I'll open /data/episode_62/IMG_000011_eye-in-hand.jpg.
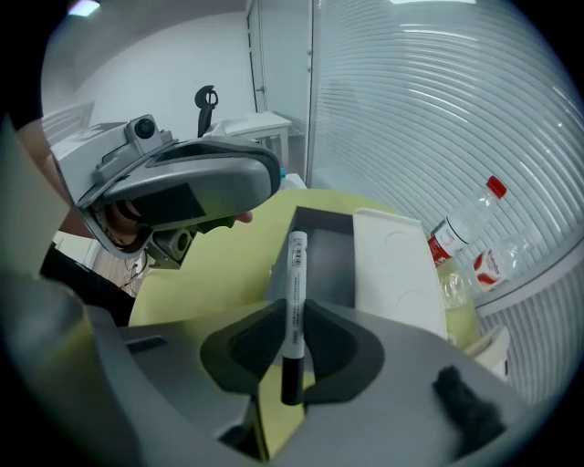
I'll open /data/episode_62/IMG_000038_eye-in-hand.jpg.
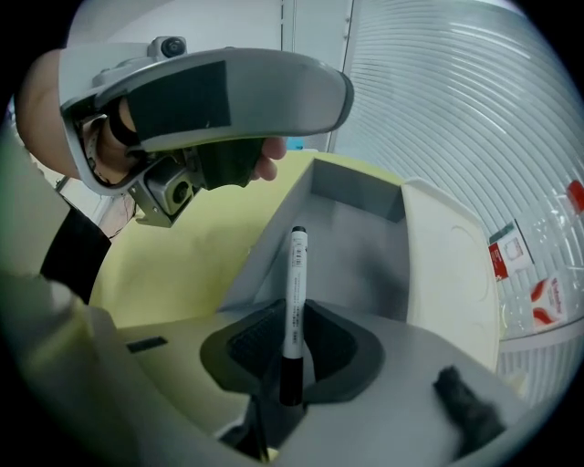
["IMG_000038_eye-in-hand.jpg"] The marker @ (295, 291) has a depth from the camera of 10 cm.
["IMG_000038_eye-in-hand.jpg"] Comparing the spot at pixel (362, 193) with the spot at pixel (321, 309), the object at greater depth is the spot at pixel (362, 193).
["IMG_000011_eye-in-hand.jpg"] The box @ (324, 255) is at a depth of 26 cm.
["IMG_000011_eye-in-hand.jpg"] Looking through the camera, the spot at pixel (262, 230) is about 32 cm away.
